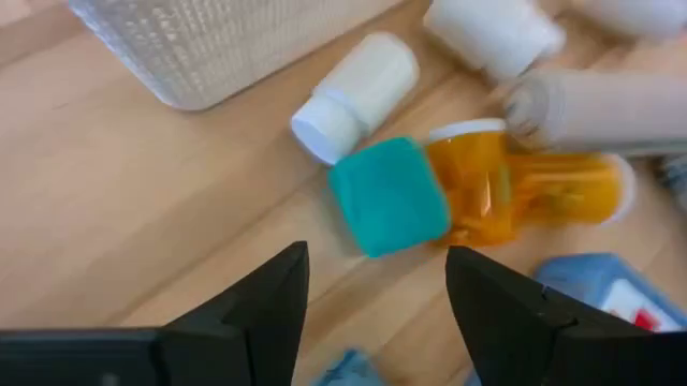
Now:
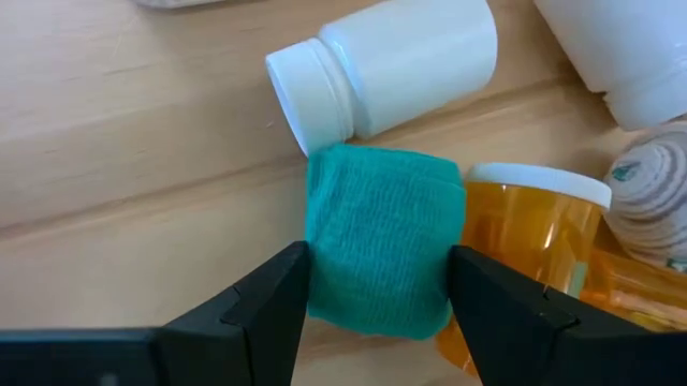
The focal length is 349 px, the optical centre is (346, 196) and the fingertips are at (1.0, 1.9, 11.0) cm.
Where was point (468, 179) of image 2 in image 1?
[428, 143]
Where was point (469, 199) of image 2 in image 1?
[431, 155]
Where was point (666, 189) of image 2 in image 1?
[534, 111]
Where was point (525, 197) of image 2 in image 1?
[464, 140]
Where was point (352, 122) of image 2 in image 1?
[358, 132]
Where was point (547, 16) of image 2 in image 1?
[436, 34]
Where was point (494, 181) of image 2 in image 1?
[442, 139]
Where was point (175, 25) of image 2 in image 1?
[210, 117]
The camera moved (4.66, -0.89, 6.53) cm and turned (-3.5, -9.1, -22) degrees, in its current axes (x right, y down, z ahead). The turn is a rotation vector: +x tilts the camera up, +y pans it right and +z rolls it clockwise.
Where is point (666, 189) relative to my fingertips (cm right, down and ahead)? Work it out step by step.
Match in image 1: (534, 111)
Lens distortion: small
Without the rotation = (534, 111) rotated by (3.5, 9.1, 22) degrees = (640, 176)
Shift in x = 640 - 666 = -26 px
Pixels from centre = 640 - 346 = 294 px
Depth = (focal length · move right - pixels from centre · move ahead) / shift = (349 · 4.66 - 294 · 6.53) / (-26) = (1626.34 - 1919.82) / (-26) = -293.48 / (-26) = 11.3 cm
Right of the camera ≈ 10.5 cm
Down from the camera ≈ -0.3 cm
Offset = (right, down, depth) - fingertips = (10.5, -0.3, 11.3) - (1.0, 1.9, 11.0) = (9.5, -2.2, 0.3) cm
Between the fingers? no
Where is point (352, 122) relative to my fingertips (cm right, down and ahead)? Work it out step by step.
Match in image 1: (358, 132)
Lens distortion: small
Without the rotation = (358, 132) rotated by (3.5, 9.1, 22) degrees = (442, 129)
Shift in x = 442 - 352 = 90 px
Pixels from centre = 442 - 346 = 96 px
Depth = (focal length · move right - pixels from centre · move ahead) / shift = (349 · 4.66 - 96 · 6.53) / 90 = (1626.34 - 626.88) / 90 = 999.46 / 90 = 11.1 cm
Right of the camera = (x - centre x) · depth / focal length = (352 - 346) · 11.1 / 349 = 0.2 cm
Down from the camera = (y - centre y) · depth / focal length = (122 - 196) · 11.1 / 349 = -2.4 cm
Offset = (right, down, depth) - fingertips = (0.2, -2.4, 11.1) - (1.0, 1.9, 11.0) = (-0.8, -4.3, 0.1) cm
Between the fingers? no
